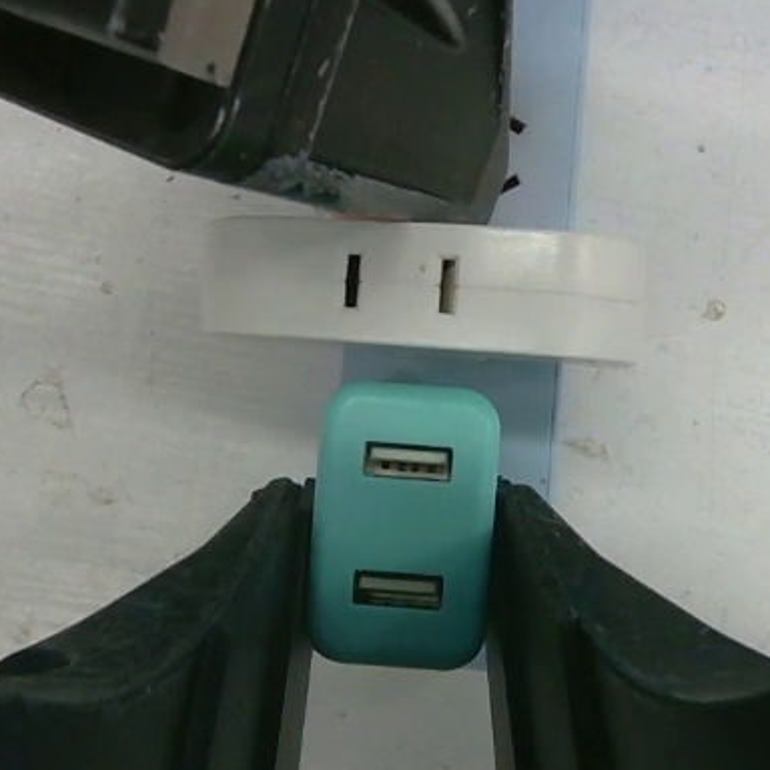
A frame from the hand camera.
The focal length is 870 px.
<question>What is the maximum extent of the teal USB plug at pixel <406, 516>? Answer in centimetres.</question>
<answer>approximately 4.1 cm</answer>
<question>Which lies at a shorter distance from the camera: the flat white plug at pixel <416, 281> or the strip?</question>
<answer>the flat white plug</answer>
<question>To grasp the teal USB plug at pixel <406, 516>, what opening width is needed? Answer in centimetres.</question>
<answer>approximately 2.6 cm</answer>
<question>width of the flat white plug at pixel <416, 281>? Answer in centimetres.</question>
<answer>approximately 1.8 cm</answer>
